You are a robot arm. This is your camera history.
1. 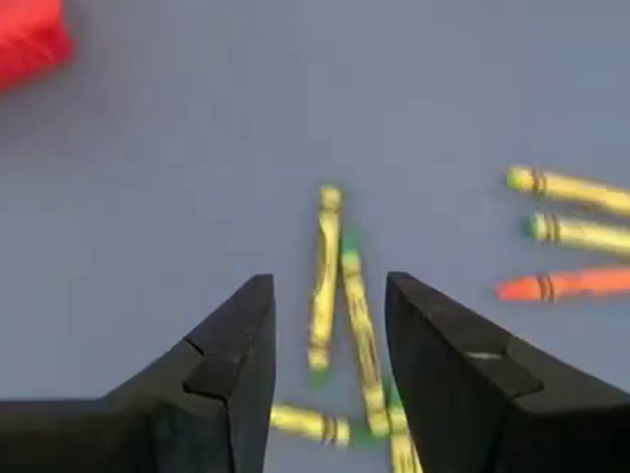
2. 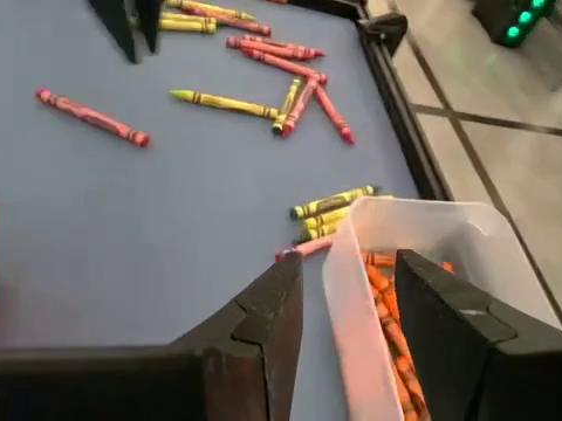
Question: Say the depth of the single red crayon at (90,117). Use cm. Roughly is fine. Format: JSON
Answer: {"result_cm": 28}

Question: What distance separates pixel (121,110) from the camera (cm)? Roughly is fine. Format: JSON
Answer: {"result_cm": 30}

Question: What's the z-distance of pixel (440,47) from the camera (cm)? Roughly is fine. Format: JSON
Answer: {"result_cm": 242}

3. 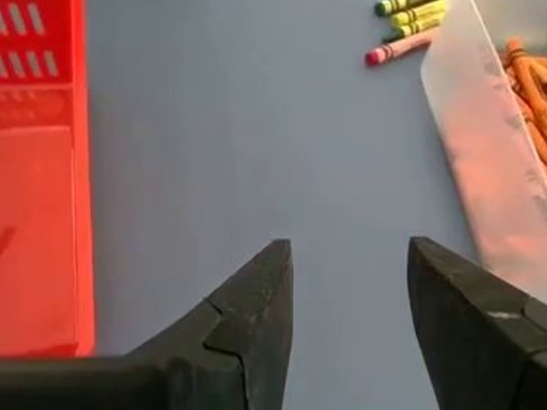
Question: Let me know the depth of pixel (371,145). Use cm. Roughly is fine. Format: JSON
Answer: {"result_cm": 25}

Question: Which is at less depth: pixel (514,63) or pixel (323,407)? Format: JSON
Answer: {"result": "pixel (323,407)"}

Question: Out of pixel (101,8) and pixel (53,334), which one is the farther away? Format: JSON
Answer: {"result": "pixel (101,8)"}

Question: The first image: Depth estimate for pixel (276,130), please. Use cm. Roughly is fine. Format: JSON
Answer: {"result_cm": 23}

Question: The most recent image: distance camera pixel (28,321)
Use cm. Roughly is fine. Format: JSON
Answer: {"result_cm": 19}

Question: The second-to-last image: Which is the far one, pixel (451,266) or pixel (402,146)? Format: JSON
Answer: {"result": "pixel (402,146)"}

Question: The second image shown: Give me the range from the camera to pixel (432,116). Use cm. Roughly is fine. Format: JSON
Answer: {"result_cm": 193}

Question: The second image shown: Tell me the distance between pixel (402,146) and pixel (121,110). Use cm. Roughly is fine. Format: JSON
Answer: {"result_cm": 26}

